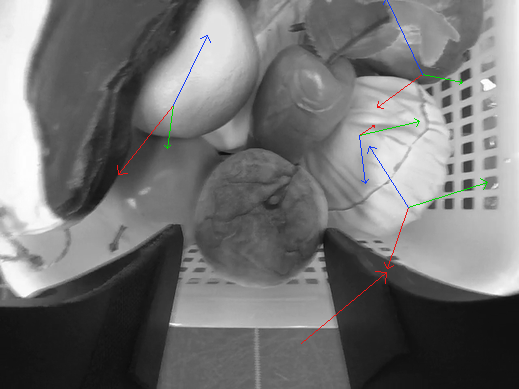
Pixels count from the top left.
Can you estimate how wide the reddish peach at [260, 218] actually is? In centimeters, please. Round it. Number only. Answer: 6
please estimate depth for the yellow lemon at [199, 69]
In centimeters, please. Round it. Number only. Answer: 13
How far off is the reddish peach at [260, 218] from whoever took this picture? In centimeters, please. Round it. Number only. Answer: 13
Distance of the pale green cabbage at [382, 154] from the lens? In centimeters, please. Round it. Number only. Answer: 15
